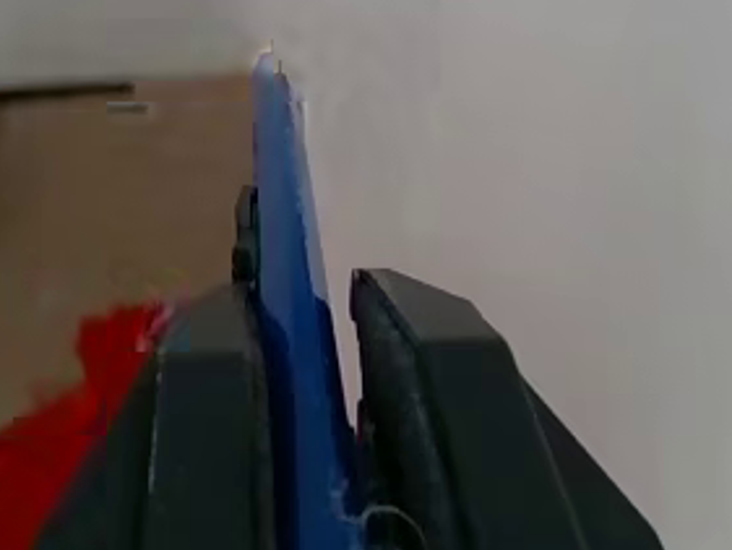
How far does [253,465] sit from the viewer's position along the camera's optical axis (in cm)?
6.6

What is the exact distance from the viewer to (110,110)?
0.193m

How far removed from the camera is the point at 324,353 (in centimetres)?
7.9

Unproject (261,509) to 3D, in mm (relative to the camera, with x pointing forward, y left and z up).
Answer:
(64, 7, -14)

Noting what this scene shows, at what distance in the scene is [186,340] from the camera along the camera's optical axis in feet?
0.249

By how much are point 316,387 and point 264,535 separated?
0.015 m

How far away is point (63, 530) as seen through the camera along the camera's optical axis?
0.207 feet

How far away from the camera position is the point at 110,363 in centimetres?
17.8

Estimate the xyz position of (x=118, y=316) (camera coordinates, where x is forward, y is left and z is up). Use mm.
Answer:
(181, 44, -7)

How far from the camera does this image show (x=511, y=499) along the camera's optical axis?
6.6 centimetres

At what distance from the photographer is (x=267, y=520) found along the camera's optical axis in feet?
0.208

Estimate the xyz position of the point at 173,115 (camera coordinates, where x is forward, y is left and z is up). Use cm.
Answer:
(19.4, 3.7, 3.1)

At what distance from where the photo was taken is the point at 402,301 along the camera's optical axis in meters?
0.085
